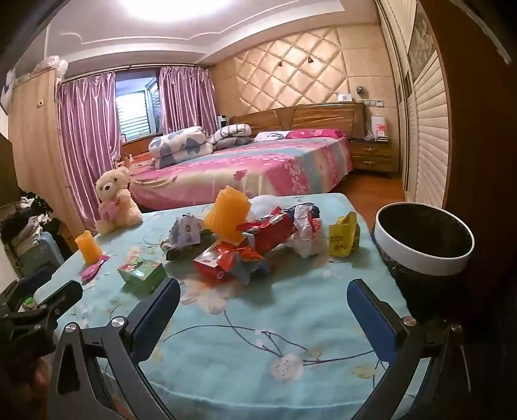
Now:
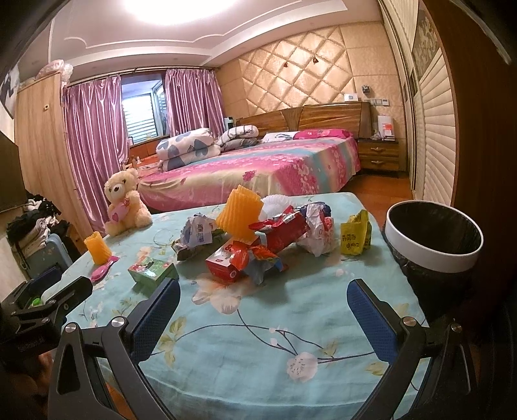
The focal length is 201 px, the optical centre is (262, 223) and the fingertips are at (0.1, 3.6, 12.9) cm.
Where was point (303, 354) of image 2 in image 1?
[289, 356]
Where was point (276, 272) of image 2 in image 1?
[263, 274]
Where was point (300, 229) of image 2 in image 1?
[287, 231]
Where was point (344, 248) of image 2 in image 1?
[332, 250]
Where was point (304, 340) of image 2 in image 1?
[290, 342]
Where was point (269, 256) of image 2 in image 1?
[255, 258]
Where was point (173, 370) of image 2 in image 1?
[161, 369]
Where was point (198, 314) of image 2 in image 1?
[186, 315]
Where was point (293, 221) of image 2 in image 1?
[280, 222]
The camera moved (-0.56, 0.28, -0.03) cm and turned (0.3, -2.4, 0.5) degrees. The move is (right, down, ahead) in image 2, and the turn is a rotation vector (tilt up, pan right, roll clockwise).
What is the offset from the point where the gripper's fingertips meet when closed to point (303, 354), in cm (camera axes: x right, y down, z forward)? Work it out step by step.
Match in image 1: (289, 356)
Lens distortion: too large to triangulate
Estimated depth ≈ 14.1 cm
Right of the camera ≈ 3.5 cm
Down from the camera ≈ 11.2 cm
Offset = (right, down, depth) - fingertips = (3.5, 11.2, 14.1) - (0.1, 3.6, 12.9) = (3.4, 7.6, 1.2) cm
Would the fingertips close on that exact spot? no
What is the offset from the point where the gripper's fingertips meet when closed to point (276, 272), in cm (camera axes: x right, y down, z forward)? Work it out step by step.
Match in image 1: (263, 274)
Lens distortion: small
Without the rotation = (263, 274) rotated by (-0.3, 2.4, -0.5) degrees = (272, 275)
Parallax in x = 272 - 276 = -4 px, too small to triangulate
Estimated depth ≈ 24.5 cm
Right of the camera ≈ 1.7 cm
Down from the camera ≈ 6.2 cm
Offset = (right, down, depth) - fingertips = (1.7, 6.2, 24.5) - (0.1, 3.6, 12.9) = (1.6, 2.6, 11.6) cm
Would the fingertips close on that exact spot? no
